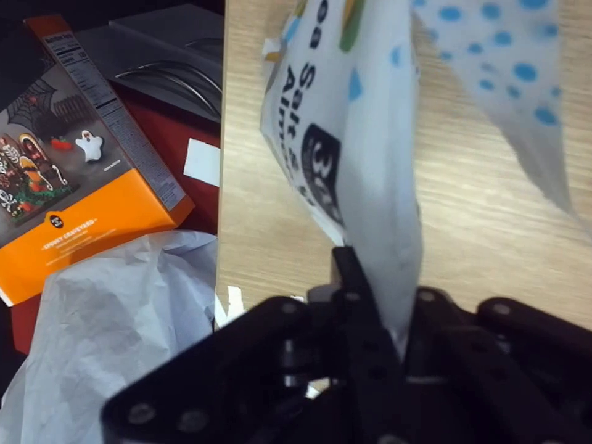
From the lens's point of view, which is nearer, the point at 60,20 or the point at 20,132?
the point at 60,20

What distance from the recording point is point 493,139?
242mm

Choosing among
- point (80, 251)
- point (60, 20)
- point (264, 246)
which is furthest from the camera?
point (80, 251)

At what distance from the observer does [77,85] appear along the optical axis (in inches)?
17.30

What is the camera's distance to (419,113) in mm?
244

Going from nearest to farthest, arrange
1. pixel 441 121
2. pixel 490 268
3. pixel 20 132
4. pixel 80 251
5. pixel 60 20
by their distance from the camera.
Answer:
1. pixel 441 121
2. pixel 490 268
3. pixel 60 20
4. pixel 20 132
5. pixel 80 251

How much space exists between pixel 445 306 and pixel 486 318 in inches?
0.41

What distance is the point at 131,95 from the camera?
49.9 cm

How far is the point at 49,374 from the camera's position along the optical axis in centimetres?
45.9

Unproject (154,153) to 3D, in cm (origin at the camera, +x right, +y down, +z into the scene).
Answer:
(-15.7, -7.6, 49.7)

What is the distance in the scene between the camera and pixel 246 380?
0.334 feet

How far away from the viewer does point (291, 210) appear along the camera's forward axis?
29.0cm

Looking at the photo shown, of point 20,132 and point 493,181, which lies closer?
point 493,181

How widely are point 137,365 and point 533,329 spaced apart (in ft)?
1.389

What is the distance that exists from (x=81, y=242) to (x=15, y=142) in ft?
0.433

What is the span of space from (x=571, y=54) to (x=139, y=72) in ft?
1.527

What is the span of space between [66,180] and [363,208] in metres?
0.454

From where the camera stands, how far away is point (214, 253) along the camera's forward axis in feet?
1.759

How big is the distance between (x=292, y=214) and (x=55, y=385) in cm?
33.6

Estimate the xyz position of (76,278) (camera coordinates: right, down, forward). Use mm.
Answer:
(-246, 63, 502)

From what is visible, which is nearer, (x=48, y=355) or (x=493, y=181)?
(x=493, y=181)

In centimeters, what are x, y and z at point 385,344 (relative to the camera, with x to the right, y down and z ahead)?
(1.9, 2.7, 9.9)

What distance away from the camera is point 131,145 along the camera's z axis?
1.549 ft
